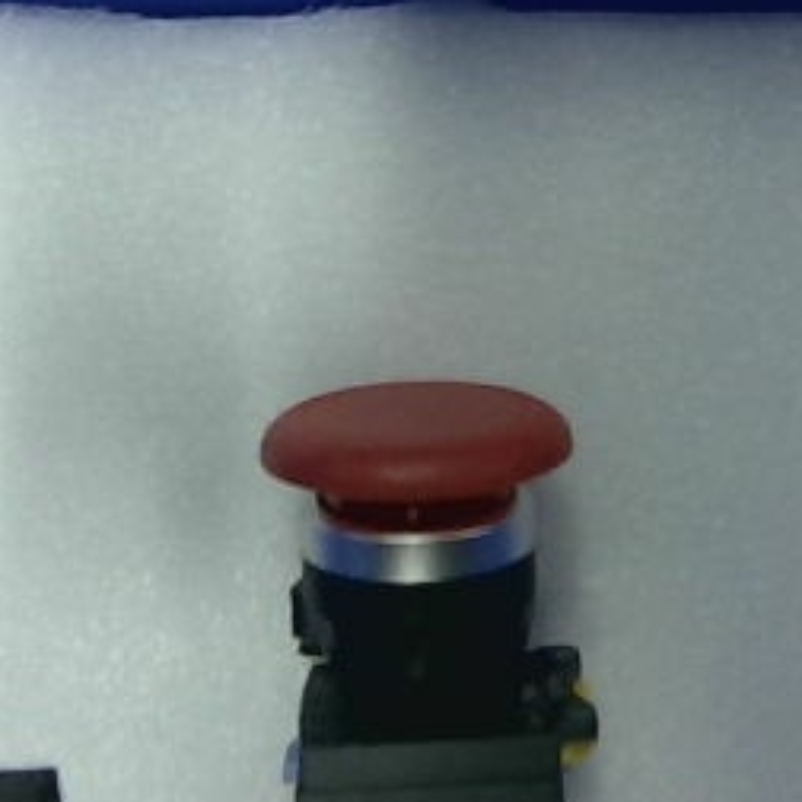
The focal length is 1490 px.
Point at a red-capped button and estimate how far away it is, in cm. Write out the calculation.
Location: (399, 447)
Edge pixels: (265, 445), (571, 445)
Span in the image = 571 − 265 = 306 px
Actual span ≈ 3.9 cm
Depth = focal length × actual span ÷ span in the image = 1490 × 3.9 ÷ 306 = 19.0 cm
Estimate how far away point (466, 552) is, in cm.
18.4
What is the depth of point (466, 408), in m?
0.190
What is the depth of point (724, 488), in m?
0.210
